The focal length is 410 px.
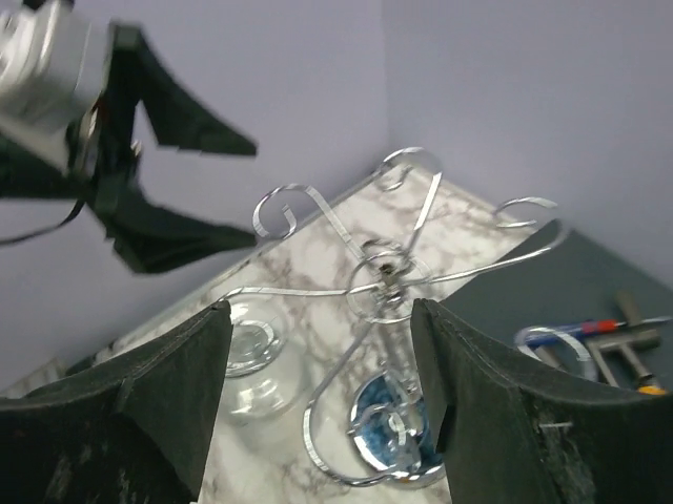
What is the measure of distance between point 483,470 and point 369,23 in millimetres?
752

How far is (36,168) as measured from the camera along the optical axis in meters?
0.231

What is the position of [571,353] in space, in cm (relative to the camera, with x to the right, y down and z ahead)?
(28.9, 12.3, 50.9)

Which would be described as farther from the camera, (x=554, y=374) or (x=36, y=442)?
(x=554, y=374)

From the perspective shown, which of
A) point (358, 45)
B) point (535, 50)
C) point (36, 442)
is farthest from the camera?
point (358, 45)

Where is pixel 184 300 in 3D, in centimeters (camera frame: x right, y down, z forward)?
(-27.0, 8.0, 71.5)

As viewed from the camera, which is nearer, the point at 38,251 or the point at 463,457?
the point at 463,457

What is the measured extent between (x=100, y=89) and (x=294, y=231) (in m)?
0.600

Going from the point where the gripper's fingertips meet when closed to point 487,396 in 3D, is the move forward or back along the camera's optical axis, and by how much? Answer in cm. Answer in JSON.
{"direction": "back", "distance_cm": 7.1}

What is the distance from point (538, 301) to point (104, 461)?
0.587m

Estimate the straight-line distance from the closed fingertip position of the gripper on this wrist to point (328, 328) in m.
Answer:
0.496

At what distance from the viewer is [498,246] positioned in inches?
27.26

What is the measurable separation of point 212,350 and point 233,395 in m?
0.506

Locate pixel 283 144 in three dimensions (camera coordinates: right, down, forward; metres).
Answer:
(-0.098, -0.192, 0.716)

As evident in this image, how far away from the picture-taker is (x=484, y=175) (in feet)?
2.413

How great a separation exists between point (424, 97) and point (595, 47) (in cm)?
30.5

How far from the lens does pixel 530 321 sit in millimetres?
548

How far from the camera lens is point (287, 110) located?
0.685 m

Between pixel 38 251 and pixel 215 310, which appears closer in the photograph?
pixel 215 310

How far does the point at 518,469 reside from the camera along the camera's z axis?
0.065m

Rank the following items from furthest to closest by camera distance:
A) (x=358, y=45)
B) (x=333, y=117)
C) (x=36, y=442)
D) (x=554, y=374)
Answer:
(x=333, y=117) > (x=358, y=45) > (x=554, y=374) > (x=36, y=442)

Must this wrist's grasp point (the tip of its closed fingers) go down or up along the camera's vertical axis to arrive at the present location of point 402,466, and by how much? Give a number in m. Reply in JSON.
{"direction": "down", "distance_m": 0.236}

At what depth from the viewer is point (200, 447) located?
0.114m

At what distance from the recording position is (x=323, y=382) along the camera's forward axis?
577 mm

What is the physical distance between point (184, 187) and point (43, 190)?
0.411 meters

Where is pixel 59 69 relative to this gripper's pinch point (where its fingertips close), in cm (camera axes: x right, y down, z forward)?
(-10.8, -9.5, 1.6)

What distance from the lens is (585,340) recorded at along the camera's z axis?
50.3cm
